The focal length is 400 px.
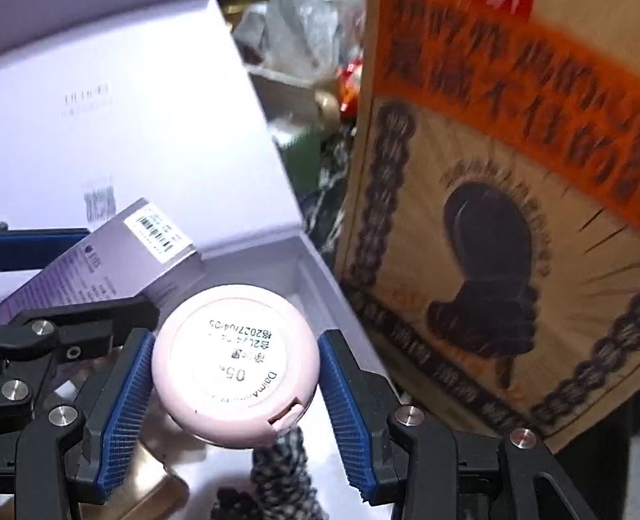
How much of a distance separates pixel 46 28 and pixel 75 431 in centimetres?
31.6

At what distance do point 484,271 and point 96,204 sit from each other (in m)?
0.203

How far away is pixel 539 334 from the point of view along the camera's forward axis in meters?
0.136

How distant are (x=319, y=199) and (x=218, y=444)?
0.254 m

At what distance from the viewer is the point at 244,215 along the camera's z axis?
220 millimetres

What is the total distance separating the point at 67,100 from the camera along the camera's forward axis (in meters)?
0.215

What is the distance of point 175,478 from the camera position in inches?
5.87

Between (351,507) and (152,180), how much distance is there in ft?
0.690

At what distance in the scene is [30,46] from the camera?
221 millimetres

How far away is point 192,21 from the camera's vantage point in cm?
25.4

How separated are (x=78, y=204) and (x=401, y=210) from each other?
7.00 inches

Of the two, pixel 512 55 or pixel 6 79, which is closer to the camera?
pixel 512 55

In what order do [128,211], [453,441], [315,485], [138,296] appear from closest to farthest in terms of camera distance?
[453,441] < [138,296] < [128,211] < [315,485]

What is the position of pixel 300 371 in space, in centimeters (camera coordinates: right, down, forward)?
(-0.4, 3.0, 10.5)

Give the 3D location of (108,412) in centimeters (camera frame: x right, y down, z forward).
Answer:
(-4.4, 3.4, 7.3)

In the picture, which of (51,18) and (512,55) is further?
(51,18)

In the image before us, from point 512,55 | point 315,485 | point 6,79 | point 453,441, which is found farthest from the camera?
point 6,79

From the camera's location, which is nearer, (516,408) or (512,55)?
(512,55)

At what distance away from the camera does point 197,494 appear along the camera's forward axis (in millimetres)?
171

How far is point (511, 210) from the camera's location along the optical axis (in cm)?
12.5

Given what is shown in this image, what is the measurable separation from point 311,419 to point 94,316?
0.440ft

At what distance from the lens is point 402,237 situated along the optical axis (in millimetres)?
169

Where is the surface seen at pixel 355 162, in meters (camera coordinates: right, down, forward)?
(0.016, -0.040, 0.161)
